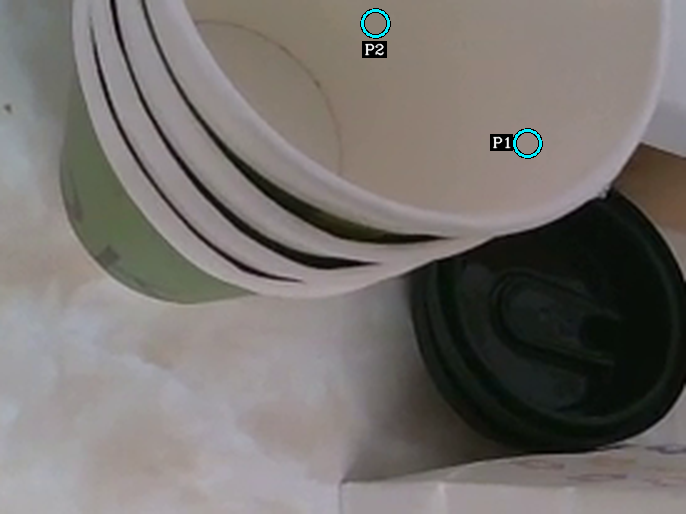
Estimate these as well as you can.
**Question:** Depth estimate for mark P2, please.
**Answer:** 223 mm.

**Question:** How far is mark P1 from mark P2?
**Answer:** 61 mm.

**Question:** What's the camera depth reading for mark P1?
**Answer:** 177 mm.

